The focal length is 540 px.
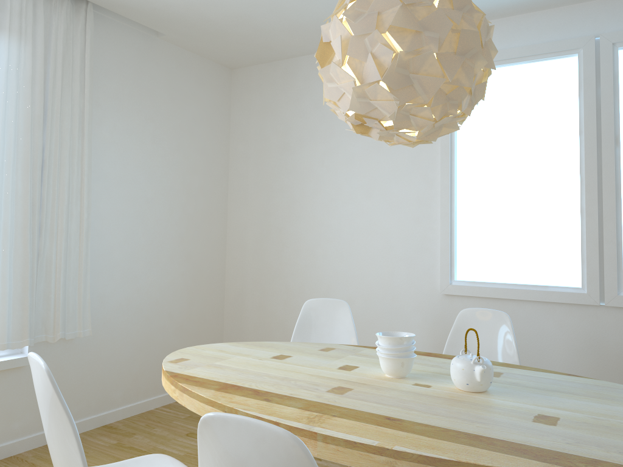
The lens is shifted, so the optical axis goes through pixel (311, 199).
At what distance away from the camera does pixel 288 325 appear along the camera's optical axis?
4.20 metres

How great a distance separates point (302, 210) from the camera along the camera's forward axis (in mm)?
4209

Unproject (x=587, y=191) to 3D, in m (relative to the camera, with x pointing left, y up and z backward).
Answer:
(-1.60, 0.05, -3.13)

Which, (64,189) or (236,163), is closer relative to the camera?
(64,189)

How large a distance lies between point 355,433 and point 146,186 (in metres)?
2.84

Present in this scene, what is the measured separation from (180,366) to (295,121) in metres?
2.55

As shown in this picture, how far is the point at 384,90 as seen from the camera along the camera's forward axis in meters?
1.72

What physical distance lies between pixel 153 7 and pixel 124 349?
2.28 m

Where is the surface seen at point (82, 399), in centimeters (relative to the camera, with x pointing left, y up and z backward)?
(144, -126, -339)

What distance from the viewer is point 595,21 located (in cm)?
321

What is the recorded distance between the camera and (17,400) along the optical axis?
304cm

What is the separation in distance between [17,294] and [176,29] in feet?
6.69

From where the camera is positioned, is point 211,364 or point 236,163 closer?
point 211,364

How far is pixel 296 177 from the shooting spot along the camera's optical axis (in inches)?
168

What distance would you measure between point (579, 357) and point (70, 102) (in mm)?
3390

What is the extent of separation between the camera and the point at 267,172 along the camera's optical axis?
4.41m

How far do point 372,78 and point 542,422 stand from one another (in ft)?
3.77

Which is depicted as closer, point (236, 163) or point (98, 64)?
point (98, 64)

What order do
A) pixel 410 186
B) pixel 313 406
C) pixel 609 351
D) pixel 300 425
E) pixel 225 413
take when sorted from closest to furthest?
pixel 225 413 → pixel 300 425 → pixel 313 406 → pixel 609 351 → pixel 410 186

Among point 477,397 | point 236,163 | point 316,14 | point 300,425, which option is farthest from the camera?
point 236,163

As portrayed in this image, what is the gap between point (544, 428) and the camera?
1501 millimetres

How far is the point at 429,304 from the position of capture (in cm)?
362

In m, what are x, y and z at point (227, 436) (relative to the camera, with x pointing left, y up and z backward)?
(0.16, -0.46, -1.04)
